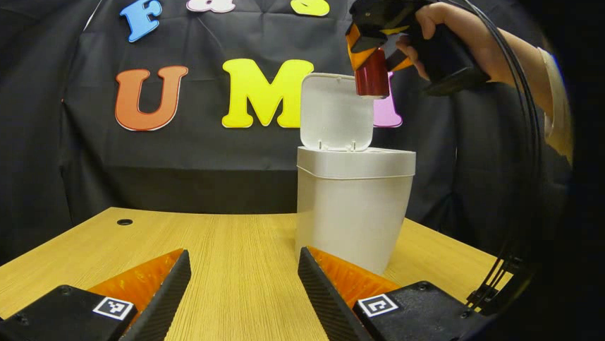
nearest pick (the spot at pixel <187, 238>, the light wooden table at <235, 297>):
light wooden table at <235, 297>
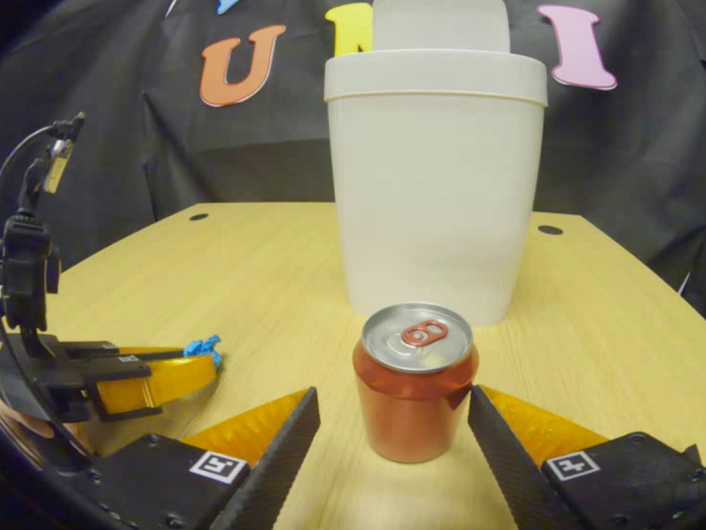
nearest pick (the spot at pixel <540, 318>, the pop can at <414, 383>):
pop can at <414, 383>
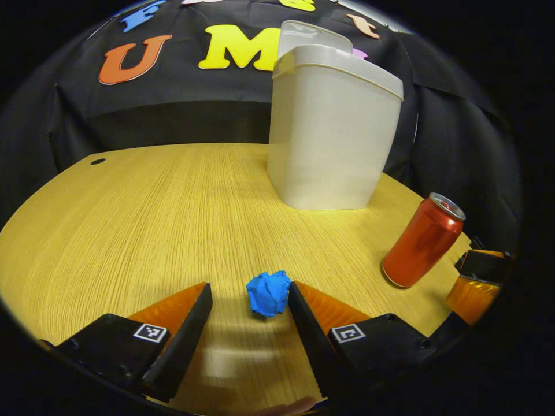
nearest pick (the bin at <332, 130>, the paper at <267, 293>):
paper
